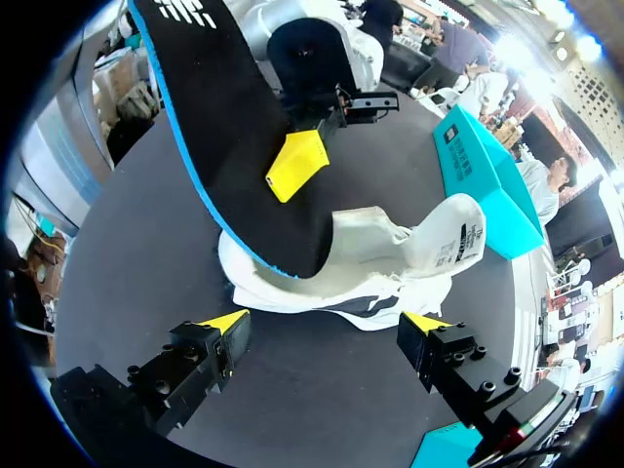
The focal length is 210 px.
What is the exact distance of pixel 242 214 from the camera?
0.085 metres

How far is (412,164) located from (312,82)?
1.137ft

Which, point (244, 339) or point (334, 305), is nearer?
point (244, 339)

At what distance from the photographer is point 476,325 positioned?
29.7 cm

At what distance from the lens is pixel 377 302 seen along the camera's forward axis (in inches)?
7.40

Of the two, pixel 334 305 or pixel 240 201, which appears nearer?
pixel 240 201

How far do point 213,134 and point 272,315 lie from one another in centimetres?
19.7

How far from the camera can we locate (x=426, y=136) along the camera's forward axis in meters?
0.502

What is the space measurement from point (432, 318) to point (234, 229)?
30.6 centimetres

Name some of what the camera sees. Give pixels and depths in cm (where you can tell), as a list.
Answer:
- insole (219, 136): 6.7 cm
- shoe (367, 273)

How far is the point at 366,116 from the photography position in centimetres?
14.2

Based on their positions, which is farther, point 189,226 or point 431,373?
point 189,226

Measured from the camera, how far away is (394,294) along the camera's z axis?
18.8 centimetres

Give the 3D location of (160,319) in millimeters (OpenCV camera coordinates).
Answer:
(-191, 92, 167)

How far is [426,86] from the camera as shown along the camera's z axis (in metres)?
1.354

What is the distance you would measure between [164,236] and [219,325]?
0.668ft

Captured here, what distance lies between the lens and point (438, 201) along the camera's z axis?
1.263 ft

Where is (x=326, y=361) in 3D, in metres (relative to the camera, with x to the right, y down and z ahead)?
(0.001, 0.142, 0.210)
